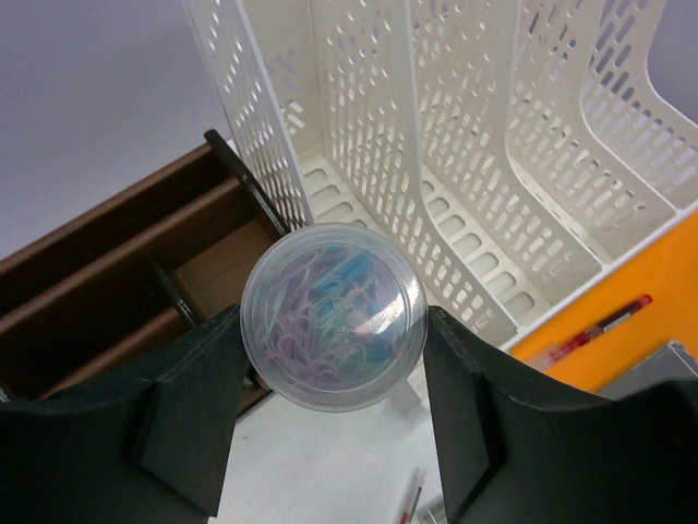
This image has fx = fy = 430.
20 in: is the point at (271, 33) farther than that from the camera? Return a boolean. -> false
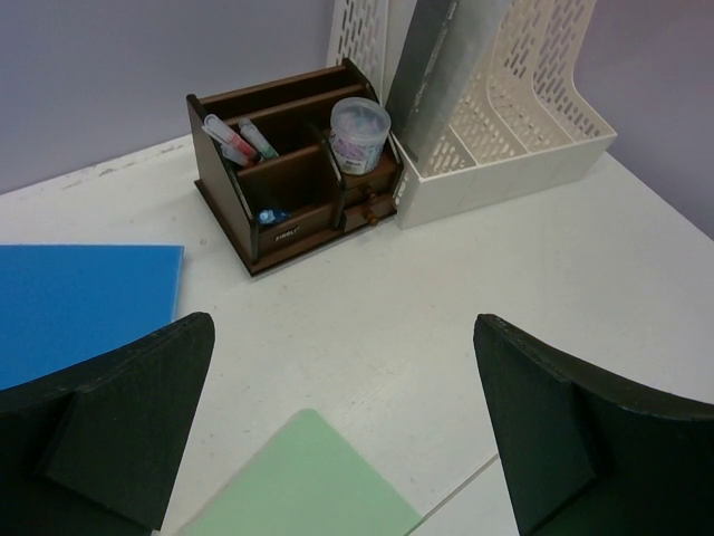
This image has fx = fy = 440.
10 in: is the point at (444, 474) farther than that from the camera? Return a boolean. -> true
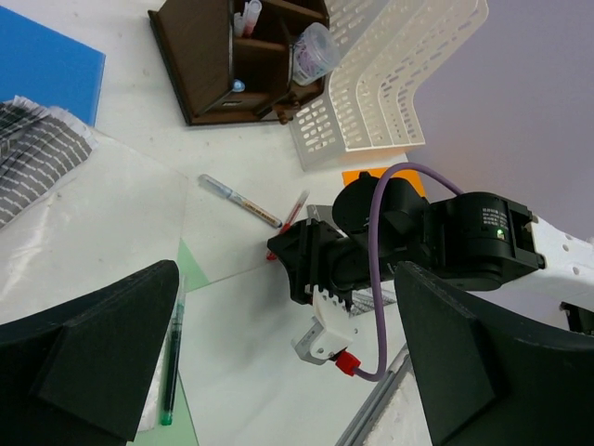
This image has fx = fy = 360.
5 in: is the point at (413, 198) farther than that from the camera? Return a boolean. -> true
